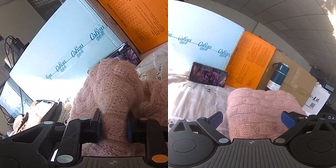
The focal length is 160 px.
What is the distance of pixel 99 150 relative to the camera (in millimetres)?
98

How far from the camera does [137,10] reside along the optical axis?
38.8 cm

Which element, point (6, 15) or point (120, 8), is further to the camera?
point (6, 15)

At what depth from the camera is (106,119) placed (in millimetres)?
107

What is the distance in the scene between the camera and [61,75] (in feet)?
1.822

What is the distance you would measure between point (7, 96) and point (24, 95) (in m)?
0.201

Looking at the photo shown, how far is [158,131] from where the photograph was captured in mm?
77

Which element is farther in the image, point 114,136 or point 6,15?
point 6,15

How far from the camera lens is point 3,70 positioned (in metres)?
2.505

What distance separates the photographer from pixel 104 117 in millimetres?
109

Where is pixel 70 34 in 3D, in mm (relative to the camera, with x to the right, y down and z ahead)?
(-44, -146, 464)

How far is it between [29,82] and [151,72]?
0.498 meters

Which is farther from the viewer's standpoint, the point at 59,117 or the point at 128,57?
the point at 59,117

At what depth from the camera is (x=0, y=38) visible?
2.642m

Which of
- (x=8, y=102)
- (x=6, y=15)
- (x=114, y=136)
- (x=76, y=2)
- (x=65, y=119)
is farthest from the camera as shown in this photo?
(x=6, y=15)

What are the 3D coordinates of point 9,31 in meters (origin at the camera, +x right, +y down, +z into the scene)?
(-1.478, -0.975, 2.807)

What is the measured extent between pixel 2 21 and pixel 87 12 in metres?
3.040

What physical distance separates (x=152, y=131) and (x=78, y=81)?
46.8cm

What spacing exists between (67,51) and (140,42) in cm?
22.7

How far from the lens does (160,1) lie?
331 millimetres

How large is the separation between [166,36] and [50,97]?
46.6 centimetres

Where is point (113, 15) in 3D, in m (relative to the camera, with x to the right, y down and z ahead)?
(0.082, -0.199, 0.440)

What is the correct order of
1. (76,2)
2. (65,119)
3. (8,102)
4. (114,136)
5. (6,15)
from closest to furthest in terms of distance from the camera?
1. (114,136)
2. (76,2)
3. (65,119)
4. (8,102)
5. (6,15)
